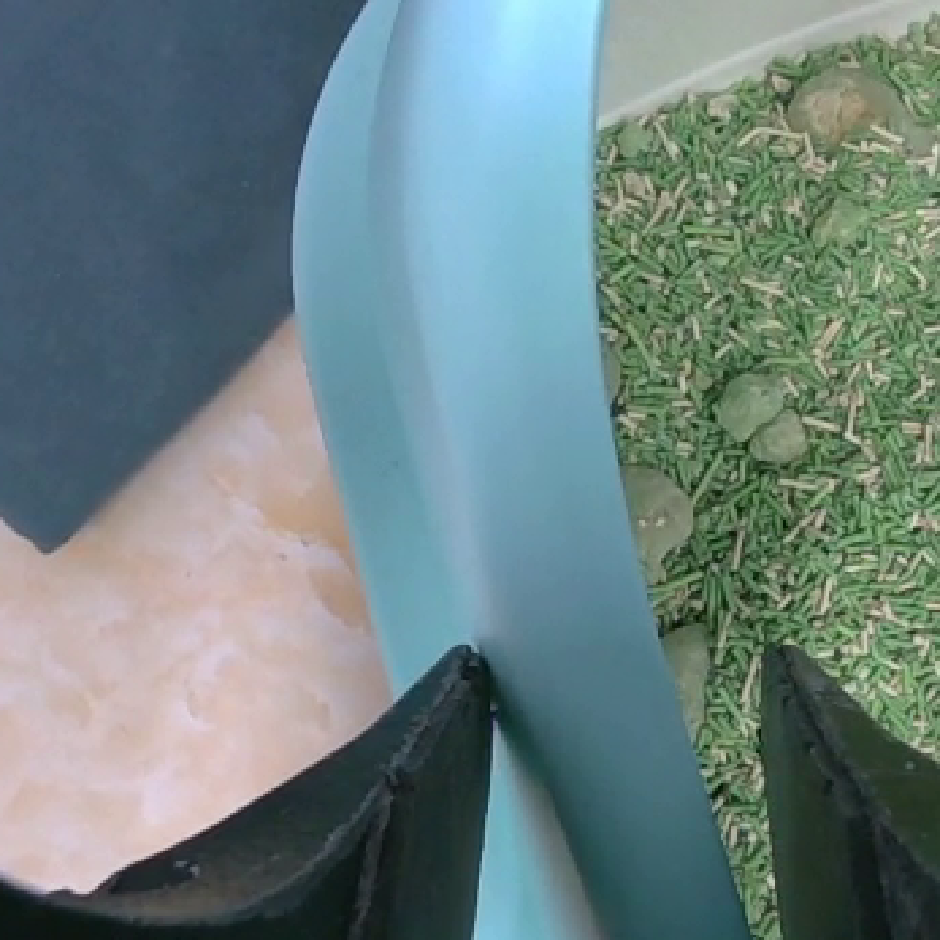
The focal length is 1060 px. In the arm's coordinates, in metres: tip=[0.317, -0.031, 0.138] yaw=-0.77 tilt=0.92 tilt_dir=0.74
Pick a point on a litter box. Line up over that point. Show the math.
Litter box: at (535, 23)
Going straight down, the gripper lands at: (629, 674)
Offset right in the image ~ -0.012 m
Offset up in the image ~ 0.068 m
Image right, in the arm's axes = (cos(yaw), sin(yaw)) = (cos(-0.77), sin(-0.77)) = (0.718, -0.696)
Image up, in the arm's axes = (-sin(yaw), cos(yaw)) = (0.696, 0.718)
Move = offset right * image right + offset up * image up = -0.012 * (0.718, -0.696) + 0.068 * (0.696, 0.718) = (0.039, 0.057) m
New position = tip + move = (0.317, -0.031) + (0.039, 0.057) = (0.356, 0.026) m
Distance to move = sqrt(0.039**2 + 0.057**2) = 0.069 m
Lined up to begin with (within 0.02 m)? 0.069 >= 0.02, so no
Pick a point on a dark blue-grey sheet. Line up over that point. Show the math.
Dark blue-grey sheet: at (28, 101)
Going straight down, the gripper lands at: (629, 674)
Offset right in the image ~ -0.128 m
Offset up in the image ~ 0.121 m
Image right, in the arm's axes = (cos(yaw), sin(yaw)) = (cos(-0.77), sin(-0.77)) = (0.718, -0.696)
Image up, in the arm's axes = (-sin(yaw), cos(yaw)) = (0.696, 0.718)
Move = offset right * image right + offset up * image up = -0.128 * (0.718, -0.696) + 0.121 * (0.696, 0.718) = (-0.008, 0.176) m
New position = tip + move = (0.317, -0.031) + (-0.008, 0.176) = (0.309, 0.145) m
Distance to move = sqrt((-0.008)**2 + 0.176**2) = 0.176 m
Lined up to begin with (within 0.02 m)? 0.176 >= 0.02, so no
